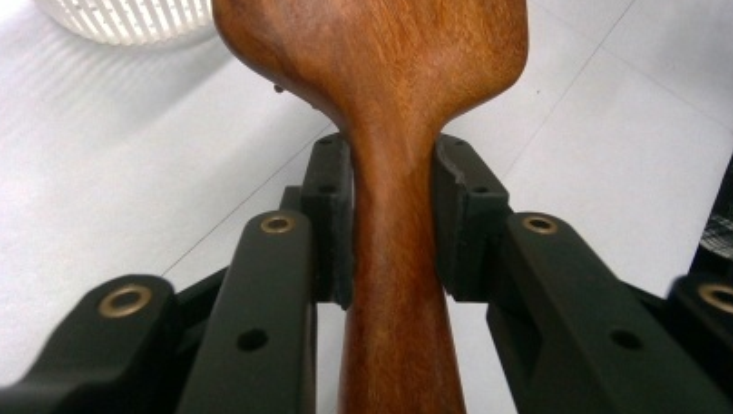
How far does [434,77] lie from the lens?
9.6cm

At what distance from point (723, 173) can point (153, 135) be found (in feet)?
1.109

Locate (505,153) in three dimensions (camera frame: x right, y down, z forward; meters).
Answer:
(0.080, -0.031, 0.228)

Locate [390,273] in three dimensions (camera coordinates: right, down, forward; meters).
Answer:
(0.005, 0.015, 0.088)

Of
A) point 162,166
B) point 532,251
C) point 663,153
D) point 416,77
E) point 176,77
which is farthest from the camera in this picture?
point 663,153

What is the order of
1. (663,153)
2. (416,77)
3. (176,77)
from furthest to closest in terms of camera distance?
(663,153) > (176,77) > (416,77)

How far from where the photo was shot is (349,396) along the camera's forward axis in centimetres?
8.0

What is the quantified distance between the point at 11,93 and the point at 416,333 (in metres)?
0.234

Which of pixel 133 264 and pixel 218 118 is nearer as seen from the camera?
pixel 133 264

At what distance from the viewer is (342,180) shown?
0.087 metres

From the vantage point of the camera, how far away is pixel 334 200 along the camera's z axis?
80mm

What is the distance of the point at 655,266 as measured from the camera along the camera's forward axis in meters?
0.215

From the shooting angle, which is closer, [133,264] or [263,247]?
[263,247]

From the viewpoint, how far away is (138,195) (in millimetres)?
184

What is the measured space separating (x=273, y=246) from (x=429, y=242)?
39 mm

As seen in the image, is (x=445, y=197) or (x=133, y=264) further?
(x=133, y=264)

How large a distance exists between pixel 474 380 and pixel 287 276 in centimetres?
14.6

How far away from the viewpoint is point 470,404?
17.3cm

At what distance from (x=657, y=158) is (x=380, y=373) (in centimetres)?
25.3

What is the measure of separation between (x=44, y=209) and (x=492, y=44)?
0.197m

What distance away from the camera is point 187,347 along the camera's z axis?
6.2cm

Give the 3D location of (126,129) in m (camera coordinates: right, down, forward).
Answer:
(-0.122, -0.039, 0.196)

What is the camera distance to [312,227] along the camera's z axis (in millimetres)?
81
